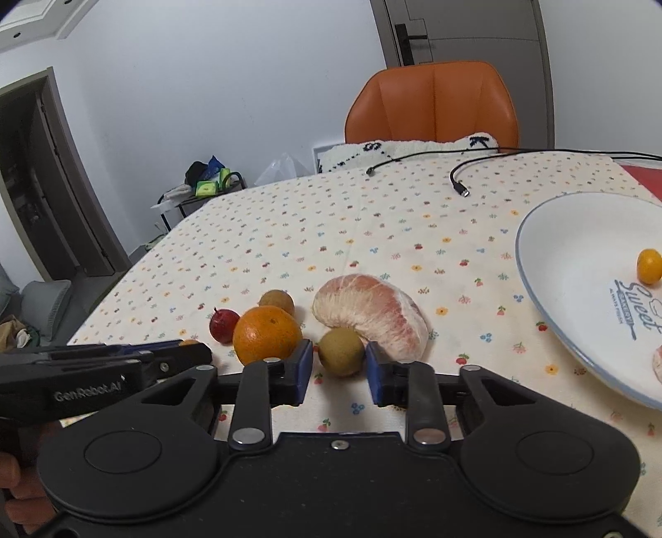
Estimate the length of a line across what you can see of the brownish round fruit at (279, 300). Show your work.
True size ≈ 2.4 cm
Edge pixels: (262, 295), (294, 305)
Apparent size = √((294 - 262)² + (305 - 295)²) = 34 px
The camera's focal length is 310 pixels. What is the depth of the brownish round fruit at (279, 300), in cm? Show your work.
Distance = focal length · true size / apparent size = 310 · 2.4 / 34 = 21.9 cm
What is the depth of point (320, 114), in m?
1.535
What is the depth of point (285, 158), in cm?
153.7
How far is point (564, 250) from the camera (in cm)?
18.1
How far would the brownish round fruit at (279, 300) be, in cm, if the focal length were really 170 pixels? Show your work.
Distance = focal length · true size / apparent size = 170 · 2.4 / 34 = 12.0 cm
